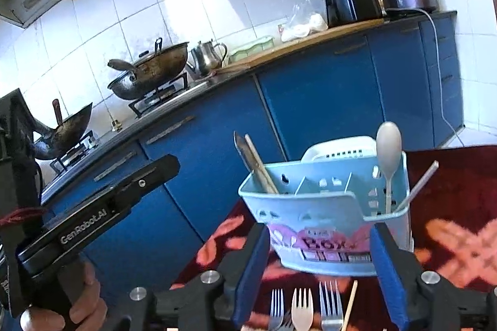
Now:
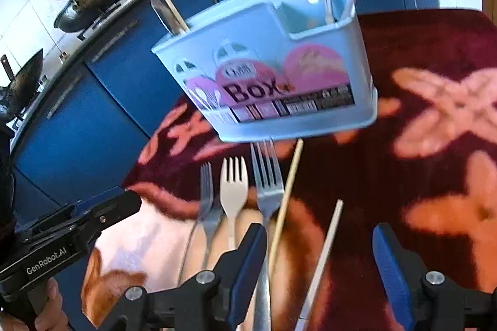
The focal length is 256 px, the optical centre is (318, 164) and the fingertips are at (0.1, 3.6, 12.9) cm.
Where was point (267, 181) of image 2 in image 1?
[330, 311]
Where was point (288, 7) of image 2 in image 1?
[355, 178]
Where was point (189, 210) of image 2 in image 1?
[259, 321]
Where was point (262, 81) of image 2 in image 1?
[334, 241]
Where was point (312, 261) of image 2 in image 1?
out of view
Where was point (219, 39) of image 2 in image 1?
[306, 208]
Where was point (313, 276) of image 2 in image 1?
out of view
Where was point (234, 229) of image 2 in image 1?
out of view
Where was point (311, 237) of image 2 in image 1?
out of view
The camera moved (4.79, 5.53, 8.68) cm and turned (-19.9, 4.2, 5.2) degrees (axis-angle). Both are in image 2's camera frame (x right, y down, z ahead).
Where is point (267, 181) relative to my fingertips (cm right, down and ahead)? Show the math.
Same point in image 1: (330, 311)
Lens distortion: too large to triangulate
Depth by eye ≈ 21.5 cm
Right of the camera = (x - centre x) * depth / focal length = (267 - 318) * 21.5 / 256 = -4.3 cm
Down from the camera = (y - centre y) * depth / focal length = (181 - 164) * 21.5 / 256 = 1.4 cm
Offset = (right, down, depth) - fingertips = (-4.3, 1.4, 21.5) - (0.1, 3.6, 12.9) = (-4.4, -2.2, 8.6) cm
Between the fingers? no
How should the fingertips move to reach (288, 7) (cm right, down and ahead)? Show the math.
Same point in image 1: (355, 178)
Lens distortion: too large to triangulate
Depth by eye ≈ 20.4 cm
Right of the camera ≈ -2.8 cm
Down from the camera ≈ -14.6 cm
Offset = (right, down, depth) - fingertips = (-2.8, -14.6, 20.4) - (0.1, 3.6, 12.9) = (-2.9, -18.2, 7.5) cm
Between the fingers? no
